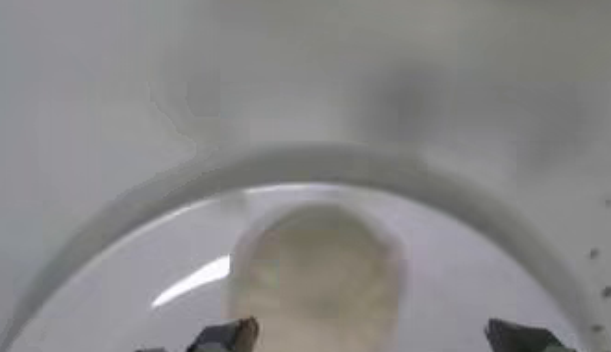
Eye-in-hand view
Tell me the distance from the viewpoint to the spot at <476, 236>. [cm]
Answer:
30.2
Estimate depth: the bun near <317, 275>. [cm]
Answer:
30.7
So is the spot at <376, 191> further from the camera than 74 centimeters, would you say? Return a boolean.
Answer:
false
